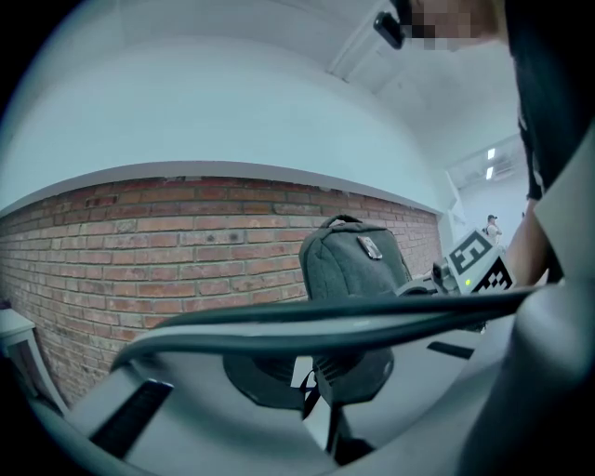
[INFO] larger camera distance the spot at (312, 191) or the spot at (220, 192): The spot at (312, 191).
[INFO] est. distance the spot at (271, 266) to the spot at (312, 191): 406 mm.
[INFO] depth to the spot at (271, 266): 524 mm.
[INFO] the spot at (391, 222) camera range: 918 mm.
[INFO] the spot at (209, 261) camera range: 435 mm.
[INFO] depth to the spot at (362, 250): 278 mm.
